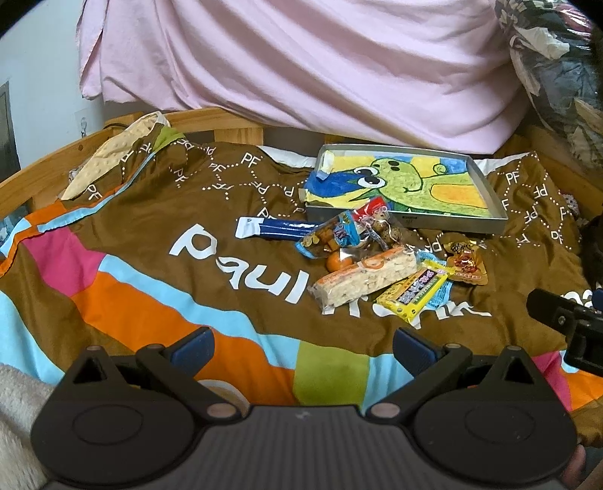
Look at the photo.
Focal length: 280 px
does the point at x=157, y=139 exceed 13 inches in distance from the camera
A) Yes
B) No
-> A
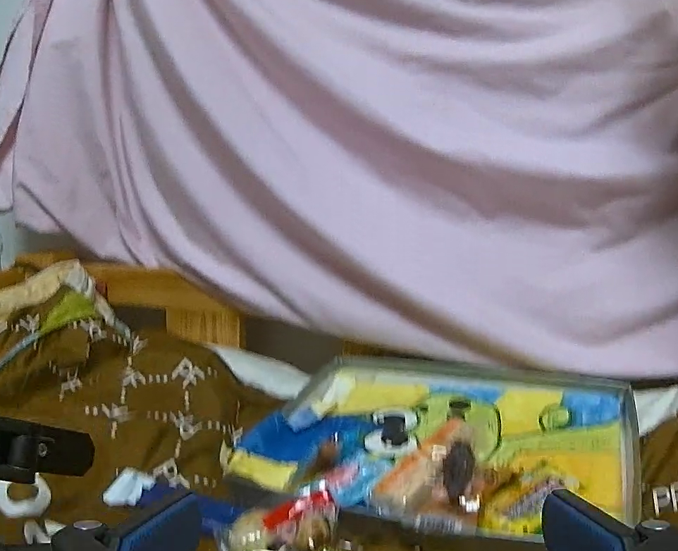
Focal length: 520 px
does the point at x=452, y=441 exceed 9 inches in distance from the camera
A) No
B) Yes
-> B
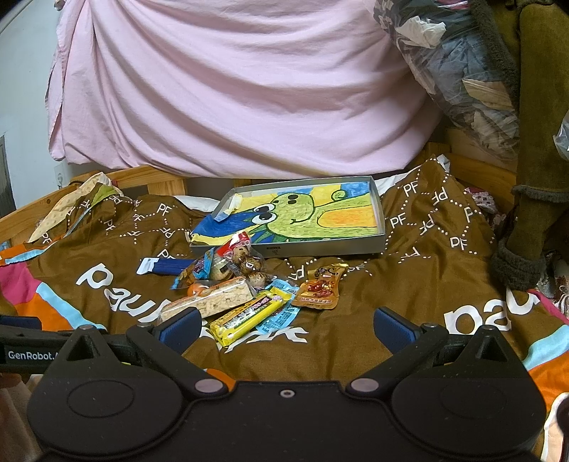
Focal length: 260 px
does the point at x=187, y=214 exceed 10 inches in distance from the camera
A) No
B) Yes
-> B
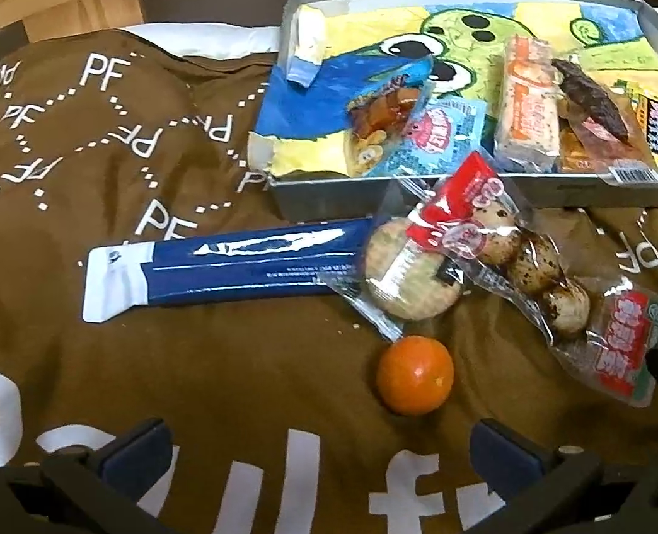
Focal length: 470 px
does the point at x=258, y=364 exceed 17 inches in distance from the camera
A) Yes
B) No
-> B
